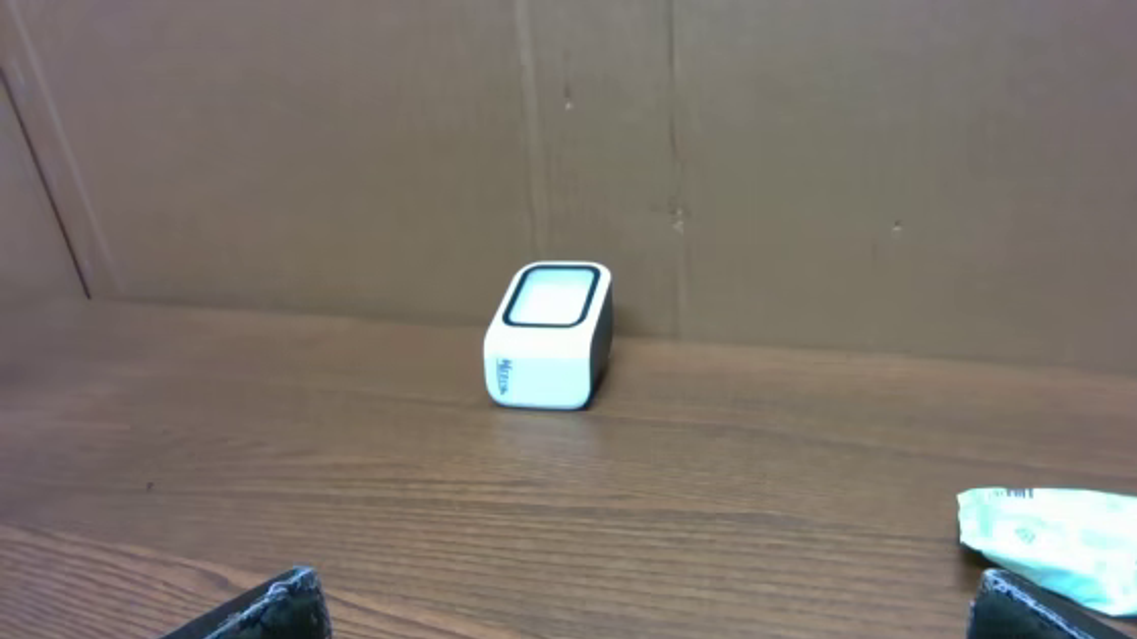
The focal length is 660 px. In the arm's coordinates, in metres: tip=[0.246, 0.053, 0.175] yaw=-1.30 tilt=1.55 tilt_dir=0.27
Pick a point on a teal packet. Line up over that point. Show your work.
Teal packet: pixel (1135, 556)
Spot straight below the gripper: below the picture
Error right in the picture ≈ 0.234 m
Error up in the picture ≈ 0.181 m
Picture right, in the arm's axes = (cos(yaw), sin(yaw)) = (cos(-1.30), sin(-1.30)) = (0.267, -0.964)
Picture up, in the arm's axes = (-sin(yaw), cos(yaw)) = (0.964, 0.267)
Move = error right · picture right + error up · picture up = 0.234 · (0.267, -0.964) + 0.181 · (0.964, 0.267) = (0.237, -0.177) m
Goal = tip + move = (0.246, 0.053) + (0.237, -0.177) = (0.483, -0.124) m
Length of the move = √(0.237² + (-0.177)²) = 0.296 m
Lined up already (within 0.02 m)? 0.296 ≥ 0.02, so no
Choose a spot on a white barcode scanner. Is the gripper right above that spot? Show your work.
White barcode scanner: pixel (550, 336)
Spot straight below the gripper: below the picture
Error right in the picture ≈ -0.084 m
Error up in the picture ≈ 0.412 m
Picture right, in the arm's axes = (cos(yaw), sin(yaw)) = (cos(-1.30), sin(-1.30)) = (0.267, -0.964)
Picture up, in the arm's axes = (-sin(yaw), cos(yaw)) = (0.964, 0.267)
Move = error right · picture right + error up · picture up = -0.084 · (0.267, -0.964) + 0.412 · (0.964, 0.267) = (0.375, 0.191) m
Goal = tip + move = (0.246, 0.053) + (0.375, 0.191) = (0.621, 0.244) m
Length of the move = √(0.375² + 0.191²) = 0.421 m
Lined up (within 0.02 m)? 0.421 ≥ 0.02, so no
